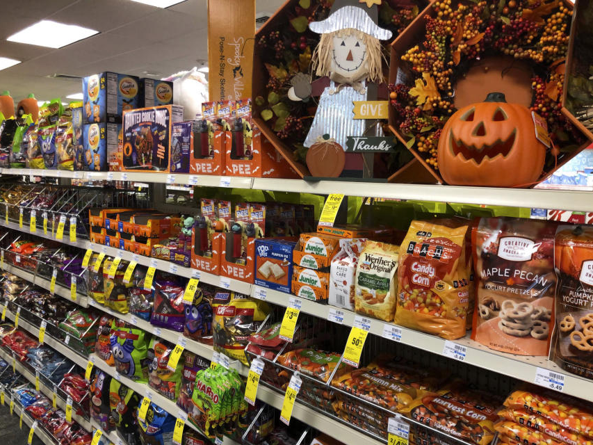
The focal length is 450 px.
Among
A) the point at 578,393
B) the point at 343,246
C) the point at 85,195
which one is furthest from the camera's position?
the point at 85,195

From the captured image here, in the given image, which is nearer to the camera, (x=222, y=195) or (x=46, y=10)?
(x=222, y=195)

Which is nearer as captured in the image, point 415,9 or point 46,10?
point 415,9

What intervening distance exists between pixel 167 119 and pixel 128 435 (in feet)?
5.78

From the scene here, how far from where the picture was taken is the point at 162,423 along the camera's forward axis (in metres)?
2.30

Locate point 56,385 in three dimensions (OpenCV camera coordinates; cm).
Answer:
(-170, 115, 320)

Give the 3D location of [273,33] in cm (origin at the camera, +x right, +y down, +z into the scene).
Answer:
(-8, -69, 164)

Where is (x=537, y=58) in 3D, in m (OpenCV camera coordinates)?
(0.65, -0.44, 1.21)

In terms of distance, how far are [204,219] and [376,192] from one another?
1001 millimetres

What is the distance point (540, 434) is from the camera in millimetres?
1106

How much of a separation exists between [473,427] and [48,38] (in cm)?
799

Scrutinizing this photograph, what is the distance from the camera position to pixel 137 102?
9.16 feet

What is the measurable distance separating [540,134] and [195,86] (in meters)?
1.96

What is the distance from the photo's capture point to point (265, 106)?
1.74 m

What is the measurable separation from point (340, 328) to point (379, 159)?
2.86ft

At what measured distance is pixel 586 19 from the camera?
1.02m

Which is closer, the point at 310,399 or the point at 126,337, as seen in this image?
the point at 310,399

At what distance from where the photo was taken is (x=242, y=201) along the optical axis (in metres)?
2.05

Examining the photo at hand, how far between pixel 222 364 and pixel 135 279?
3.00 ft

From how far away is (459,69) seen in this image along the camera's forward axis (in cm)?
135

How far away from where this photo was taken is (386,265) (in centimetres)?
138

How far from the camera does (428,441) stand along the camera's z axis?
1.33 meters

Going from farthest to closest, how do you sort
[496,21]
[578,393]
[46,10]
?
[46,10], [496,21], [578,393]
